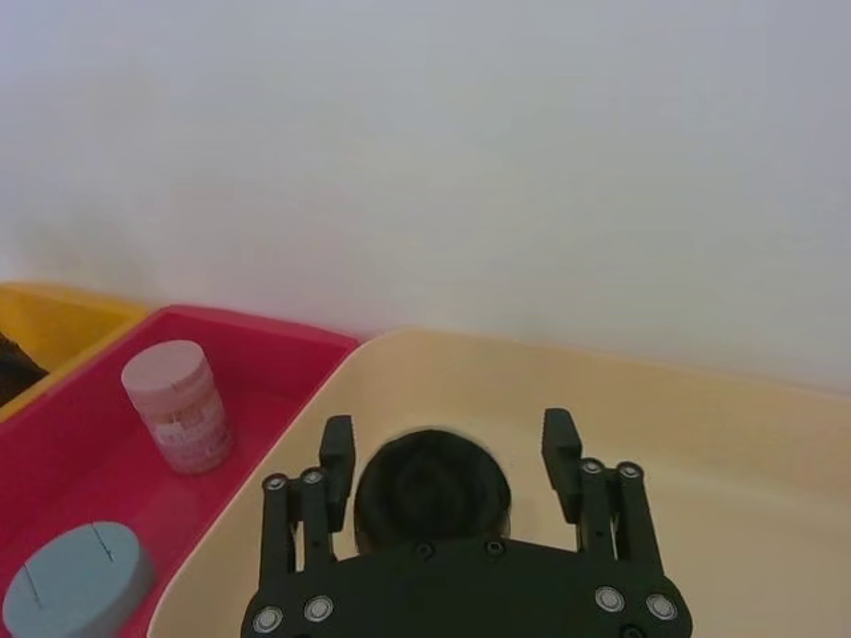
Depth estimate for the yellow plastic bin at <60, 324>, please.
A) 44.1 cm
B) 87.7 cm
A
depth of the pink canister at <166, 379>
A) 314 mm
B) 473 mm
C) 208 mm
A
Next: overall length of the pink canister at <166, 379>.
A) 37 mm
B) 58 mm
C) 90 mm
C
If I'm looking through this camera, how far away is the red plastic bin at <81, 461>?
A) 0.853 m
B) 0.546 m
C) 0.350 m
C
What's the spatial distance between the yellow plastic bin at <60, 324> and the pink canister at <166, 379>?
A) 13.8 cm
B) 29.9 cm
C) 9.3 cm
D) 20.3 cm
D
